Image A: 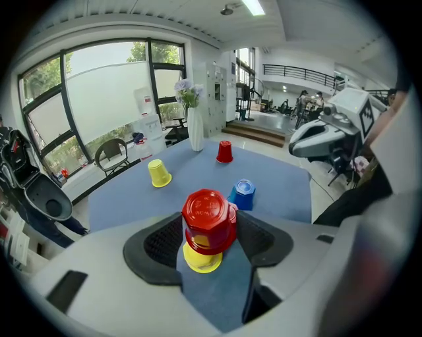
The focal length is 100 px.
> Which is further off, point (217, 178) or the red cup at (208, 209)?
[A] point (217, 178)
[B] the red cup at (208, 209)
[A] point (217, 178)
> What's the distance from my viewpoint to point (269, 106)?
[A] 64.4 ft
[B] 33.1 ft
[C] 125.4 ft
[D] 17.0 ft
[D] 17.0 ft
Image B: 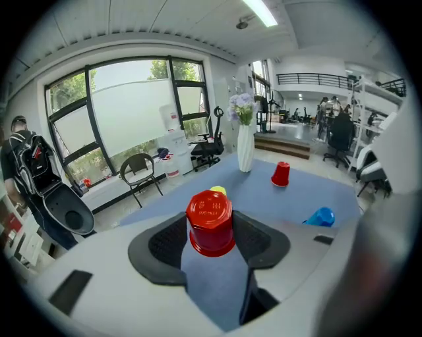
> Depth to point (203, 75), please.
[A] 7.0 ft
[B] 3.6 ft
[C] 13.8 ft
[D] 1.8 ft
[A] 7.0 ft
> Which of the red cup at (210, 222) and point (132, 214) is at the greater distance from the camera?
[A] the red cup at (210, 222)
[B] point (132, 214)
[B] point (132, 214)
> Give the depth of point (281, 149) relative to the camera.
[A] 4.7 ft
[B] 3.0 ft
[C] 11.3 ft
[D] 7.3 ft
[D] 7.3 ft
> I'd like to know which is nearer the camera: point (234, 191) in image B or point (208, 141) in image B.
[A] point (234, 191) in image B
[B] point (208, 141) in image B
[A] point (234, 191) in image B
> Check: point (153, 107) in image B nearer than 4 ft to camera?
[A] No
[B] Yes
[A] No
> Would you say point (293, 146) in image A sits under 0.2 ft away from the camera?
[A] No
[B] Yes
[A] No
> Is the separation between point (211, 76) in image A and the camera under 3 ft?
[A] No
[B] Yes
[A] No
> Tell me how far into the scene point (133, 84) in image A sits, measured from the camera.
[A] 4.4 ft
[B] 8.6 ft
[A] 4.4 ft
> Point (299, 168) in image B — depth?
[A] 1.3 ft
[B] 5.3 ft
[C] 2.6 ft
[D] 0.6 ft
[B] 5.3 ft
